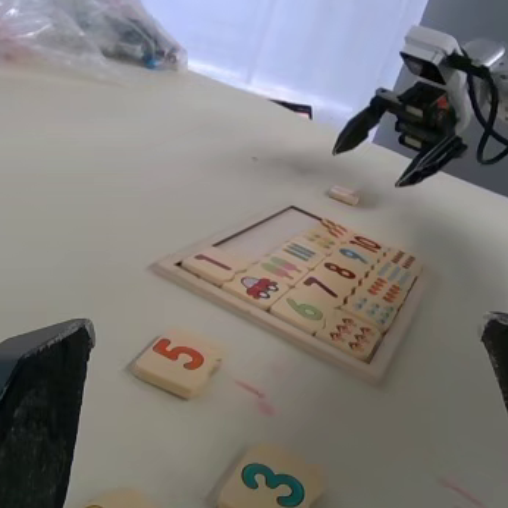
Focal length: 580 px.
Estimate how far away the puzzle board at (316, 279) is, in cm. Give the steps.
Actual span ≈ 12.5 cm
Opposite edges: (223, 233), (408, 326)
Span in the image = √((408 − 223)² + (326 − 233)²) = 207 px
Depth = focal length × actual span ÷ span in the image = 580 × 12.5 ÷ 207 = 35.0 cm
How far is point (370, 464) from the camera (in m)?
0.212
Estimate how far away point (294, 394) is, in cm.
23.9
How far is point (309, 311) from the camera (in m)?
0.301
